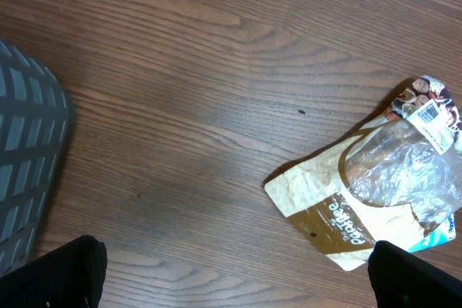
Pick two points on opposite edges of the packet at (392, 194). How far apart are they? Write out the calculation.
Real size ≈ 14.9 cm
Endpoints: (352, 135), (429, 246)
Size in the image = √((429 - 352)² + (246 - 135)²) = 135 px
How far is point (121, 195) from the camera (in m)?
0.305
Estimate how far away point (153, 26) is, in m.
0.294
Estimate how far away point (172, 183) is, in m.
0.309
